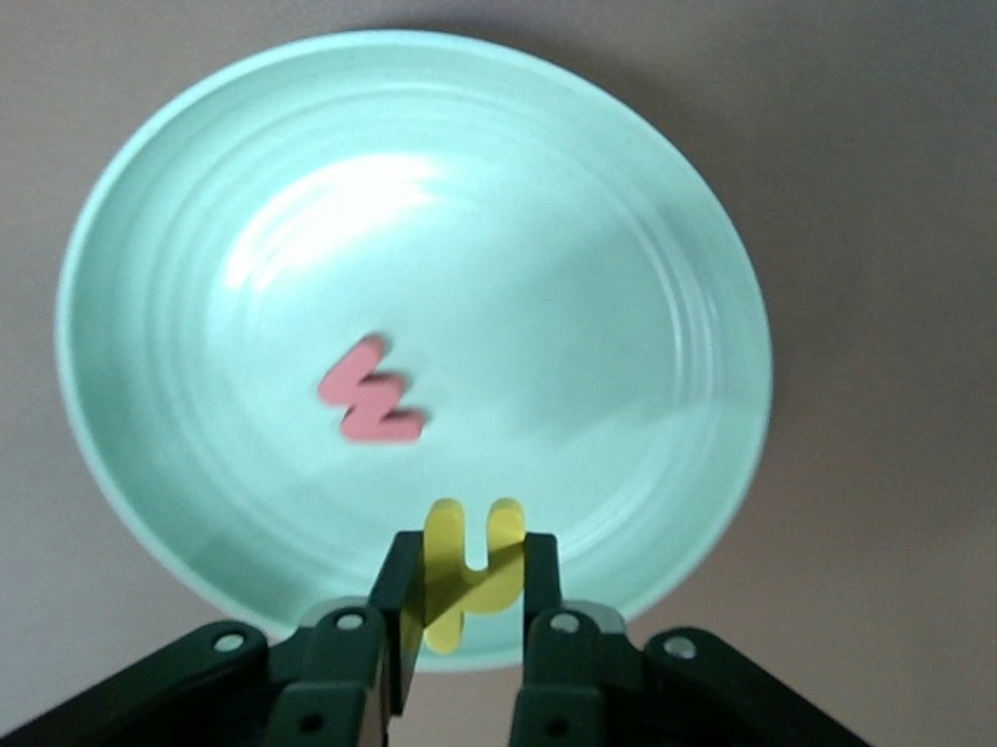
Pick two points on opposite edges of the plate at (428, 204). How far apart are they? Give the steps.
Real size ≈ 19.2 cm
Edges: (58, 345), (763, 310)
Apparent size = √((763 − 58)² + (345 − 310)²) = 706 px
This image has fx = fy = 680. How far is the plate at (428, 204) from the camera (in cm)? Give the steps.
Distance = focal length × real size ÷ apparent size = 680 × 19.2 ÷ 706 = 18.5 cm
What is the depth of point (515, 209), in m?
0.19
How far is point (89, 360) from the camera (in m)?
0.19
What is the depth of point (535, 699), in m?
0.09
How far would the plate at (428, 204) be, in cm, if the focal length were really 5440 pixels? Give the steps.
Distance = focal length × real size ÷ apparent size = 5440 × 19.2 ÷ 706 = 147.9 cm
